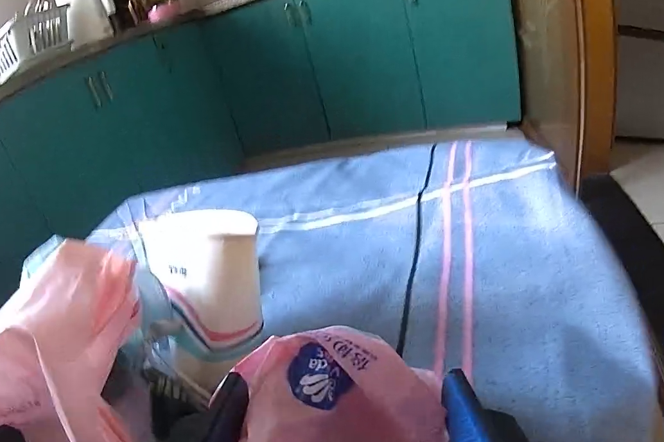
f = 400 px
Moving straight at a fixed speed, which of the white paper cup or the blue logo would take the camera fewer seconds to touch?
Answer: The blue logo.
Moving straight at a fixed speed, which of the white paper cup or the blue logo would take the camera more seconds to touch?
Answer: The white paper cup.
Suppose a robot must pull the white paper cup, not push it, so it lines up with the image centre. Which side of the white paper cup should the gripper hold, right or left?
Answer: Right.
